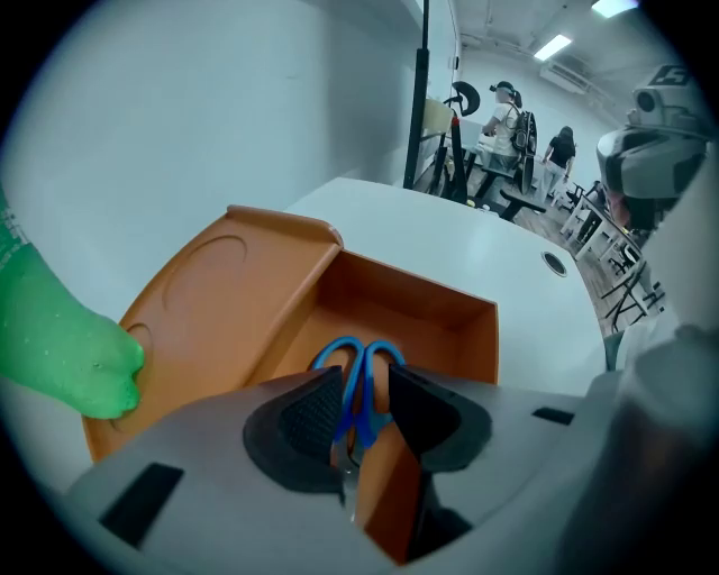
Operator: For the blue-handled scissors at pixel 356,368 and the shallower orange shelf at pixel 214,302, whose distance to the camera is larger?
Robot: The blue-handled scissors.
Operator: Determine whether pixel 298,160 is positioned at a distance of less than 39 inches from the camera. Return a boolean.
Robot: True
Operator: How far is pixel 472,199 from where the picture was taken? Round it.
Robot: About 40 inches.
Operator: Find the depth of pixel 326,284. Round it.
Robot: About 6 inches.
Operator: Give the depth of pixel 314,366 relative to the camera. Round it.
Robot: About 5 inches.
Operator: Pixel 308,131 is further than pixel 495,337 by how much? Round it.
Robot: About 13 inches.
Operator: Need depth of pixel 389,222 from the camera. Round it.
Robot: About 10 inches.
